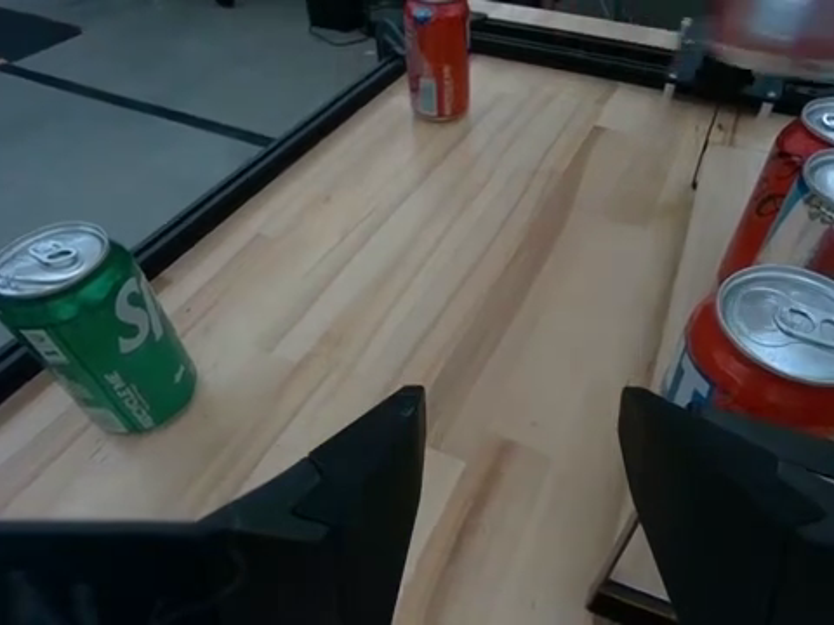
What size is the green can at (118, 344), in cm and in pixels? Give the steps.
Physical span ≈ 13.0 cm
Edge pixels: (20, 238), (181, 412)
Apparent span = sqrt((181 - 20)^2 + (412 - 238)^2) = 237 px
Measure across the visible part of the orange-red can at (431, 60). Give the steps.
Physical span ≈ 6.1 cm
Edge pixels: (407, 60), (468, 60)
Apparent span = 468 - 407 = 61 px
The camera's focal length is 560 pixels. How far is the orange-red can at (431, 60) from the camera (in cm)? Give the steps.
Depth = focal length * physical span / apparent span = 560 * 6.1 / 61 = 56.0 cm
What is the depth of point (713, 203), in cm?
44.1
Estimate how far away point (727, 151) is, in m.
0.49
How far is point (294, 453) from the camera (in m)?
0.34
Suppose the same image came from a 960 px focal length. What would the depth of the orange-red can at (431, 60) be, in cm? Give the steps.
Depth = focal length * physical span / apparent span = 960 * 6.1 / 61 = 96.0 cm
